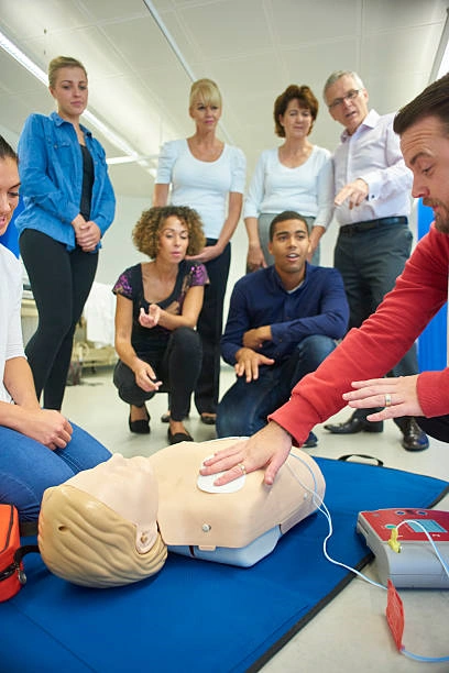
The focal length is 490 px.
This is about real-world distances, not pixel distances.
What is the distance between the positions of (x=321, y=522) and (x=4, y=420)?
745 millimetres

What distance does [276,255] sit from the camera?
2.01m

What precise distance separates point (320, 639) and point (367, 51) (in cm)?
415

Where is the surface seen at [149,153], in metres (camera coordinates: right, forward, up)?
(-0.89, 5.75, 2.16)

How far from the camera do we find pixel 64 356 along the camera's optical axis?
1.89 metres

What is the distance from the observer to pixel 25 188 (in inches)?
72.4

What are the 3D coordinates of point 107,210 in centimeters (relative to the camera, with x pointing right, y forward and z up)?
(-49, 203, 52)

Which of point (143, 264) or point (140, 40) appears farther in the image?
point (140, 40)

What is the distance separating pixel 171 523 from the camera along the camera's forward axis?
3.01 feet

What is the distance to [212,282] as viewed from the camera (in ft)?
7.80

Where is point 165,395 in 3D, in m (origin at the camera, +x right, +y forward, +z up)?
(-0.46, 3.82, -0.46)

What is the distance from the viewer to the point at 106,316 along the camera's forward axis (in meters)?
4.83

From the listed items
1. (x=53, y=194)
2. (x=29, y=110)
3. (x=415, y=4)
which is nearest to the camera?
(x=53, y=194)

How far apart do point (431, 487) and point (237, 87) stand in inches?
153

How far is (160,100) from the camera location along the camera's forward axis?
4508 mm

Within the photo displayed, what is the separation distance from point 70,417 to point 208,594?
203 centimetres

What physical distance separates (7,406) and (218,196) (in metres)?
1.69

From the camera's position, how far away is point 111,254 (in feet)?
22.8

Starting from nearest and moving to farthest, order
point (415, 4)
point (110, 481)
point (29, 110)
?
point (110, 481) < point (29, 110) < point (415, 4)

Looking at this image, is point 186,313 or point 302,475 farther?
point 186,313

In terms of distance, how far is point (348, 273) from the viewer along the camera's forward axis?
7.37 ft

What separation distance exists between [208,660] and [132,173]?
6344 mm

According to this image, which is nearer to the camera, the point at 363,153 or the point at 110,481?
the point at 110,481
